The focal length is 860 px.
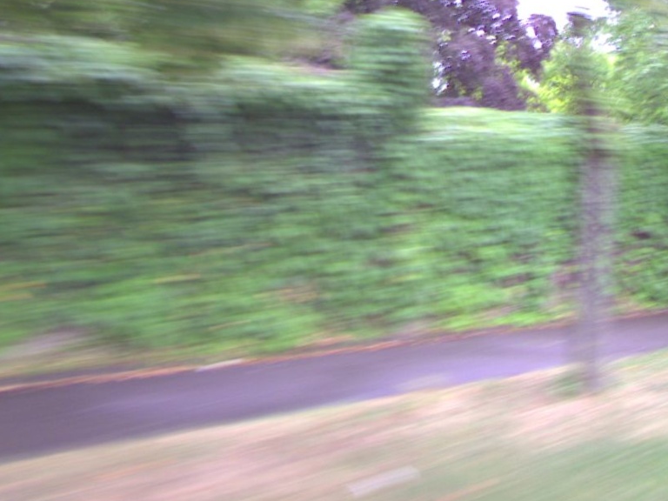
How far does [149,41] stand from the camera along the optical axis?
19.7 feet

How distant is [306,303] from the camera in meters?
8.68

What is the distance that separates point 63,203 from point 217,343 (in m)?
1.81

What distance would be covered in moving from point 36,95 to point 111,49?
73cm

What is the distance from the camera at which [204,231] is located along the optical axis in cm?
756

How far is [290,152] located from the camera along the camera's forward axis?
8448 millimetres

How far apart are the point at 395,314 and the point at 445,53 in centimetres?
2718

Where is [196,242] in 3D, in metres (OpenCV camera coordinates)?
(-1.19, -0.07, 7.47)

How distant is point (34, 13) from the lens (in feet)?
17.8

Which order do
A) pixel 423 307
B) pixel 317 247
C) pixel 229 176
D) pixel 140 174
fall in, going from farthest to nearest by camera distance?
pixel 423 307, pixel 317 247, pixel 229 176, pixel 140 174

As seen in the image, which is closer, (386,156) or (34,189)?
(34,189)

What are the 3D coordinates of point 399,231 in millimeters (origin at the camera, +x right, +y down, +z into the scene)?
(706, -196, 9294)

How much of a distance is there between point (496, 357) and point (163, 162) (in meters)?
3.62

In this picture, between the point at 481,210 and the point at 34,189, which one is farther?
the point at 481,210

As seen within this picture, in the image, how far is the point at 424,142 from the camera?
371 inches

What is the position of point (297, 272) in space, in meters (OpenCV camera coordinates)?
(-0.36, 0.21, 8.58)

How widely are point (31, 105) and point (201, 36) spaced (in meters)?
1.96

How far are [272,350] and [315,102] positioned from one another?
93.4 inches

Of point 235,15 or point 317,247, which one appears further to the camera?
point 317,247

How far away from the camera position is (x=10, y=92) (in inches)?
258

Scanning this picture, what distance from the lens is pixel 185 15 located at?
17.5 feet

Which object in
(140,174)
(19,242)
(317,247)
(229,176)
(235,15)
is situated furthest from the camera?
(317,247)

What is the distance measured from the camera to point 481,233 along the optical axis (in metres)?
10.3
